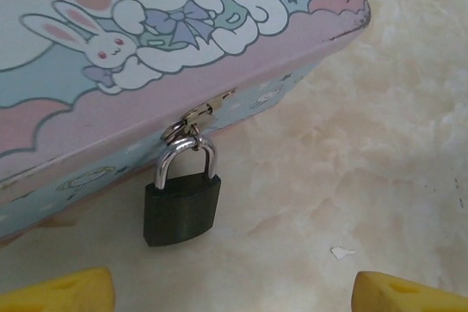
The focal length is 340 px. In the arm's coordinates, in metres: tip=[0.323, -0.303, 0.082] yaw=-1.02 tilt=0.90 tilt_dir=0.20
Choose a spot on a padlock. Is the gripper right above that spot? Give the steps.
Padlock: at (181, 207)
Spot straight below the gripper: (174, 289)
Error right in the picture ≈ -0.007 m, ignoring height (the point only appears right of the landing spot because of the viewpoint)
Error up in the picture ≈ 0.031 m
Picture right, in the arm's axes = (cos(yaw), sin(yaw)) = (cos(-1.02), sin(-1.02)) = (0.523, -0.852)
Picture up, in the arm's axes = (-sin(yaw), cos(yaw)) = (0.852, 0.523)
Move = error right × picture right + error up × picture up = -0.007 × (0.523, -0.852) + 0.031 × (0.852, 0.523) = (0.023, 0.022) m
New position = tip + move = (0.323, -0.303) + (0.023, 0.022) = (0.346, -0.281) m
Distance to move = √(0.023² + 0.022²) = 0.032 m
Lined up (within 0.02 m)? 0.032 ≥ 0.02, so no
